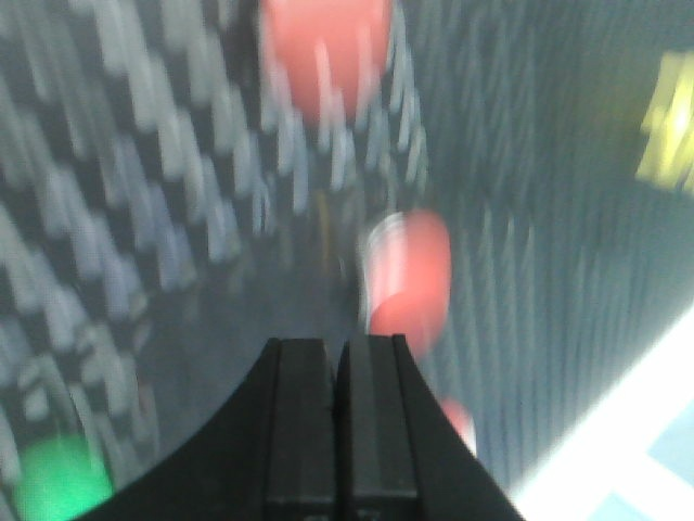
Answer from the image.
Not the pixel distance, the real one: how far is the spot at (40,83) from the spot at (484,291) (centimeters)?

approx. 22.0 cm

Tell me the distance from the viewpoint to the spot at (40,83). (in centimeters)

approx. 13.9 cm

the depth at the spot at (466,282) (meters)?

approx. 0.269 m

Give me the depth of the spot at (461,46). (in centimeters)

approx. 20.9 cm

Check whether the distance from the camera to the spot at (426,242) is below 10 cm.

no

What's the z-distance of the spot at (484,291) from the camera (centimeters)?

approx. 28.1 cm

